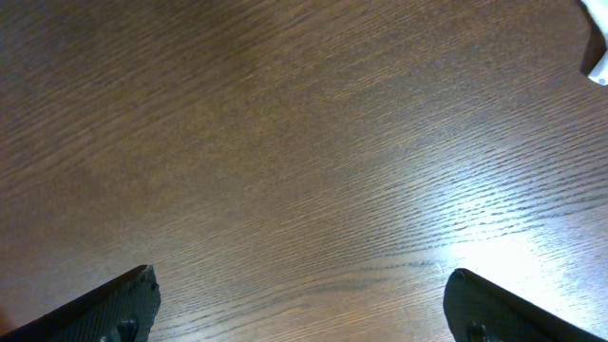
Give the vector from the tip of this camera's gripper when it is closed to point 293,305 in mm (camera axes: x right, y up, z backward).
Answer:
(-6, -71, -146)

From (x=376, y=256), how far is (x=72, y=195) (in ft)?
0.732

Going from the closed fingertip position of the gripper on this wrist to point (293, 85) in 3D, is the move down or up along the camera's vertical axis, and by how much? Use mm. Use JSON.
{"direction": "up", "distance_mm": 86}

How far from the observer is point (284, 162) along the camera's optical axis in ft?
0.666

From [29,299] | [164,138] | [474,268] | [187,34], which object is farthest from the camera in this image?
[29,299]

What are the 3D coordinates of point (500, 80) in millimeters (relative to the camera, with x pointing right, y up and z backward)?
(117, 53, -179)

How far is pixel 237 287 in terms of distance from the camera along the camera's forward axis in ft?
0.779

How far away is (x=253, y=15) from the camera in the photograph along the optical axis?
6.89 inches

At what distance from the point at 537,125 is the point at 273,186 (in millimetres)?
169

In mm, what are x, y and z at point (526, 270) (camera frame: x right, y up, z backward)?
(163, -72, -220)

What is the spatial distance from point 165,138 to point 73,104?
0.204ft

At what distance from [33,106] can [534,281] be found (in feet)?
1.205

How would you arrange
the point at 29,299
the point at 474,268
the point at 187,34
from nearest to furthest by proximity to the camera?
the point at 187,34, the point at 474,268, the point at 29,299

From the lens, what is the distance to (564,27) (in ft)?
0.554

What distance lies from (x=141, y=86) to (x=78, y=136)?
0.192 feet

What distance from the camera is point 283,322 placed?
24.6cm

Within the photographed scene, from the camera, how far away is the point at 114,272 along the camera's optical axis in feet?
0.785

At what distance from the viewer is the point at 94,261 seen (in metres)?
0.237

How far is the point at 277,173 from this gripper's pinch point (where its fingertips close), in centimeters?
11.7

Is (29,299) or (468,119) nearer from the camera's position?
(468,119)

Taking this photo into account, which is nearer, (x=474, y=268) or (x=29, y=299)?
(x=474, y=268)

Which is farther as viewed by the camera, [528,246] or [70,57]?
[528,246]

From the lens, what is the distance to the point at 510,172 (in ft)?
0.648

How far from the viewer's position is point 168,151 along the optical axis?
20.5cm

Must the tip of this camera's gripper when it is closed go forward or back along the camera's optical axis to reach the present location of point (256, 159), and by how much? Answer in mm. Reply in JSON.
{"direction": "forward", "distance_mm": 108}

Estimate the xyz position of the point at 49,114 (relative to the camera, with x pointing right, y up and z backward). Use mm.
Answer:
(-165, 36, -201)

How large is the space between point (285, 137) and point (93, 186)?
0.142 metres
